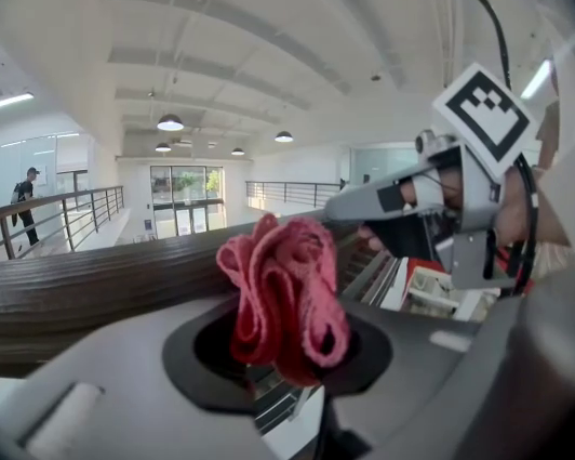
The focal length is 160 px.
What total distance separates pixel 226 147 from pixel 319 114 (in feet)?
13.43

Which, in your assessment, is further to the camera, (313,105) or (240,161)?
(240,161)

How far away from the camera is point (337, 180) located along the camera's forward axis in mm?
4931

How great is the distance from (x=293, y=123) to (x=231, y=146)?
9.659 ft

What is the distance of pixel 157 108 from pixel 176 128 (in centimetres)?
246.3

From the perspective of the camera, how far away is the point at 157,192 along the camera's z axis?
213.48 inches

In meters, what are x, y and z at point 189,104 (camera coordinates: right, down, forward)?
(-2.662, -3.438, 3.206)

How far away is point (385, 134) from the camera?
3498mm

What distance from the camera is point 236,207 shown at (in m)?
8.06

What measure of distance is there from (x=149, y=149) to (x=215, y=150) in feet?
8.92

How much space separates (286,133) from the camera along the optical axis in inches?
160.58

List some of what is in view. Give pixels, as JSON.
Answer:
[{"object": "handrail", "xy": [52, 288]}, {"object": "cloth", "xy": [284, 292]}]

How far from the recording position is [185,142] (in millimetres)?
4603

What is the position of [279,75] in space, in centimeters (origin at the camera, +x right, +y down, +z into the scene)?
(-10.4, -373.2, 292.0)

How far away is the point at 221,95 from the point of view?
341.4 cm

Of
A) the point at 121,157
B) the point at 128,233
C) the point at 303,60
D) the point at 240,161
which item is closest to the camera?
the point at 303,60

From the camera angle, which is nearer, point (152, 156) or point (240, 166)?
point (152, 156)

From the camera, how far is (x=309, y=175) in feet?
18.16
